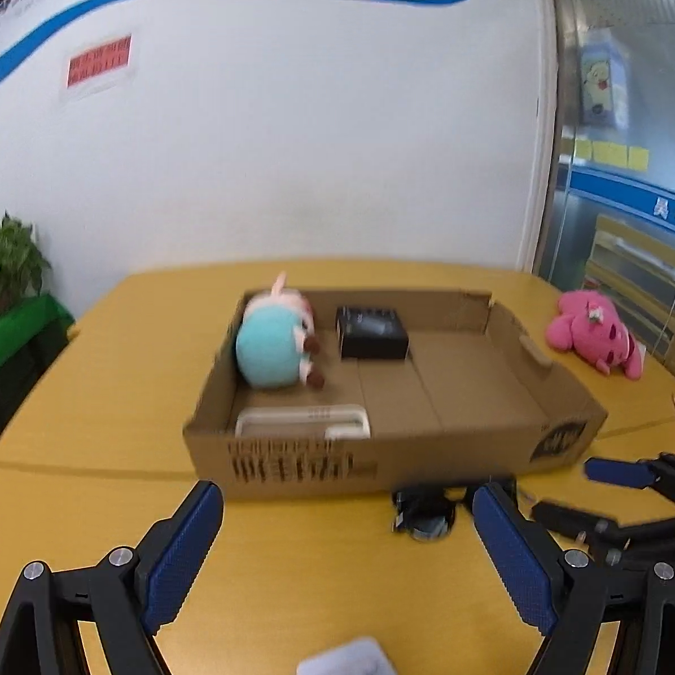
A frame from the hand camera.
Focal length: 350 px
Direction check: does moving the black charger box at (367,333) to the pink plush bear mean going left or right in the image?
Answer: right
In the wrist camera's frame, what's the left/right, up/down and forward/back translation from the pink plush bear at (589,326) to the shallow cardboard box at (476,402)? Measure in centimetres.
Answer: 29 left, 14 down, 9 back
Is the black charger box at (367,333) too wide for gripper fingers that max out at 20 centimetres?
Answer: no
